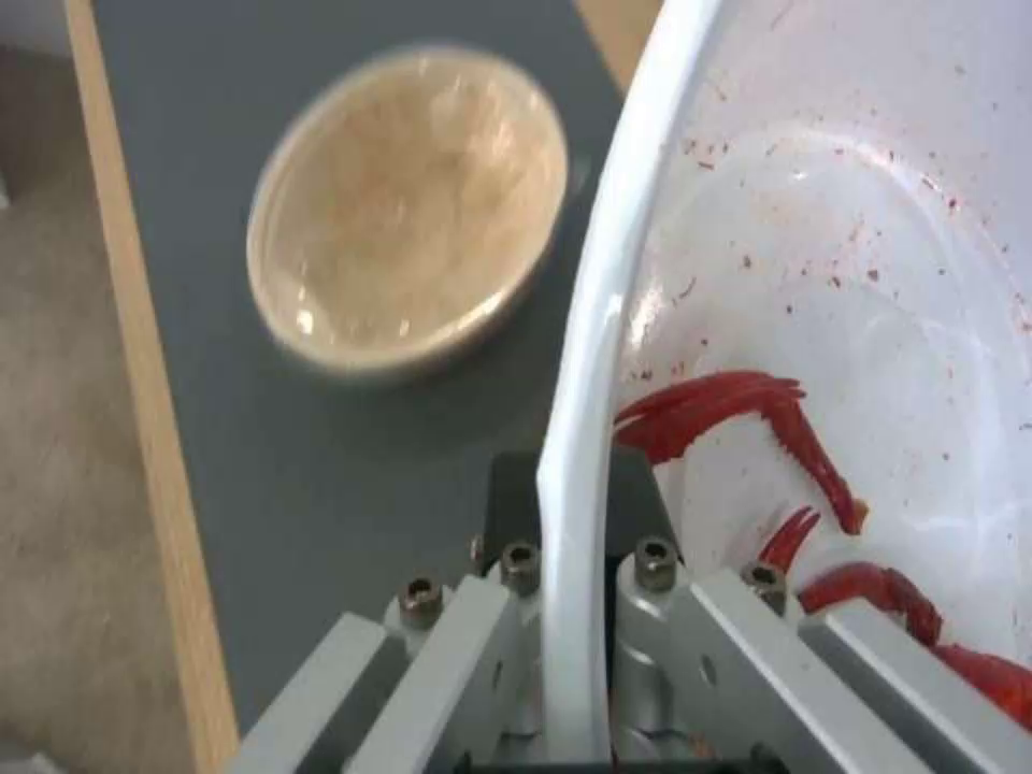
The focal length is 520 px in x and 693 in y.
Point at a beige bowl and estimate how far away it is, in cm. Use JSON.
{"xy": [402, 204], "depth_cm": 36.1}
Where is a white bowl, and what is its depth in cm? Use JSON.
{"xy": [861, 214], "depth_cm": 16.4}
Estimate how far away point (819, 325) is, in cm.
16.8
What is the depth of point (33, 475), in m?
0.955
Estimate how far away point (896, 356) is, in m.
0.173
